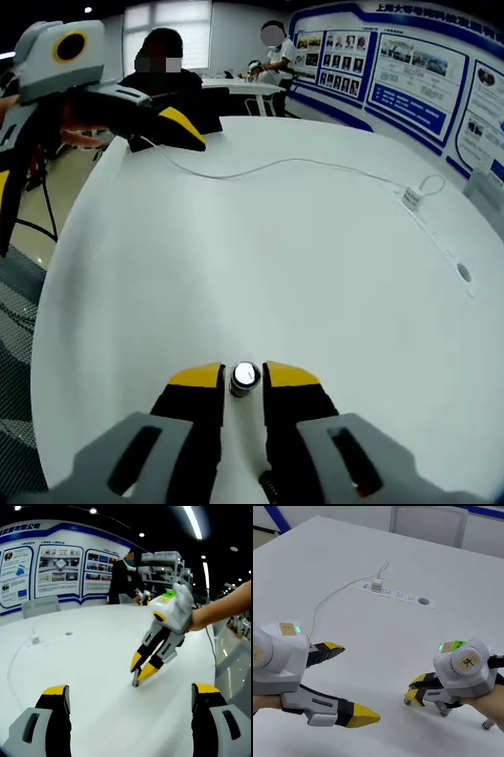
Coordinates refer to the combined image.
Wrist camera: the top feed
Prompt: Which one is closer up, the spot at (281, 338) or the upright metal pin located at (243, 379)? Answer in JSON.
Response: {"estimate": "upright metal pin located at (243, 379)"}

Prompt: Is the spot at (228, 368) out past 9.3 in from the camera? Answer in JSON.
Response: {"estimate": false}

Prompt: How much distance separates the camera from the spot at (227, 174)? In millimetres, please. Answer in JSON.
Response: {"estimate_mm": 334}

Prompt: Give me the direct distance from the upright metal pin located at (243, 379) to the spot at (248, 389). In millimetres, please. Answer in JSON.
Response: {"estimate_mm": 12}

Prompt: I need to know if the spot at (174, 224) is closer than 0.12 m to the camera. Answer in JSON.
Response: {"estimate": false}

